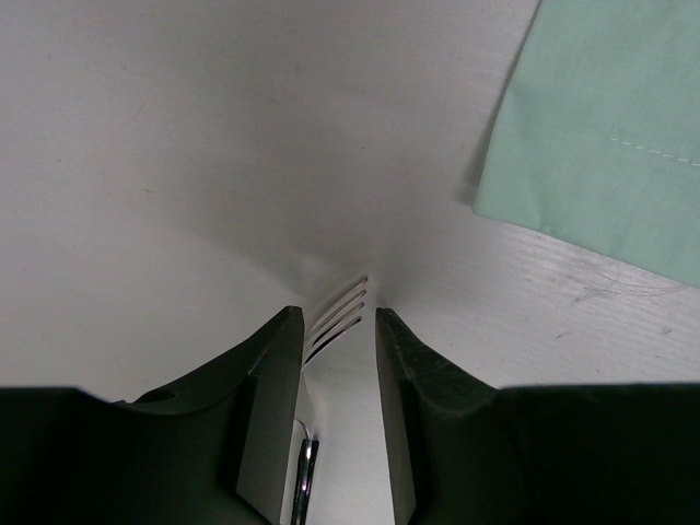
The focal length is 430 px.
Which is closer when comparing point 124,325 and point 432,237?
point 432,237

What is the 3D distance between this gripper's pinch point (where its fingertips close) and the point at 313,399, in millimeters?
61

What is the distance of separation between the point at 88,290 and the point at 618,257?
207 mm

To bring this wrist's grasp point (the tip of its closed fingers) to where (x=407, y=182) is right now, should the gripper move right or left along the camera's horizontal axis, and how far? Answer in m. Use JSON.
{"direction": "right", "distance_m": 0.022}

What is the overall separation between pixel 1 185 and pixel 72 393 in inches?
7.15

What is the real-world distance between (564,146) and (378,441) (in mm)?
147

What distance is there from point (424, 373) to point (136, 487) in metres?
0.056

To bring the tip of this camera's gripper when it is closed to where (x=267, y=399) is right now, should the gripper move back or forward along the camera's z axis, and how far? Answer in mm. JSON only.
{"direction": "back", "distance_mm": 57}

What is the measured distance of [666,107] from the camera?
0.322 ft

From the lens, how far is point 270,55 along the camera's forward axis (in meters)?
0.115

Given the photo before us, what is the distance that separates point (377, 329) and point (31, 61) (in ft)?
0.459

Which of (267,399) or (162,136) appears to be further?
(162,136)

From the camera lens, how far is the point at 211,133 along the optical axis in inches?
5.21

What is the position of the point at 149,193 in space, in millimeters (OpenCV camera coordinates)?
(-73, -27, 151)

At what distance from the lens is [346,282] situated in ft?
0.494

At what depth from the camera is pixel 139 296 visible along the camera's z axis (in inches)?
7.23

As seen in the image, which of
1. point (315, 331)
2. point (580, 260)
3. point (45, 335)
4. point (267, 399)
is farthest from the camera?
point (45, 335)

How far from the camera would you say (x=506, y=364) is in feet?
0.499

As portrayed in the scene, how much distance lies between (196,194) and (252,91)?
43 millimetres

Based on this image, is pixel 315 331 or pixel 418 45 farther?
pixel 315 331

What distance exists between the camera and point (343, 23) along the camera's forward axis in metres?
0.106

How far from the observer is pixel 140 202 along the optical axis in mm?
155

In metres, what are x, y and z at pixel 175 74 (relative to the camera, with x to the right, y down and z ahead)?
(-0.052, -0.057, 0.125)

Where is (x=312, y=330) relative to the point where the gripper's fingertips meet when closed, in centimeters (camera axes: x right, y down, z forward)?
(-1.0, 0.8, 1.8)

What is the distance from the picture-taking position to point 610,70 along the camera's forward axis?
0.319 ft

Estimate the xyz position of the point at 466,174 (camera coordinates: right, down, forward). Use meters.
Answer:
(0.032, -0.026, 0.119)

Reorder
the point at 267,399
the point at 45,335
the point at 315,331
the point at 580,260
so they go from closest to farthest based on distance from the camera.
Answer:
the point at 267,399
the point at 580,260
the point at 315,331
the point at 45,335
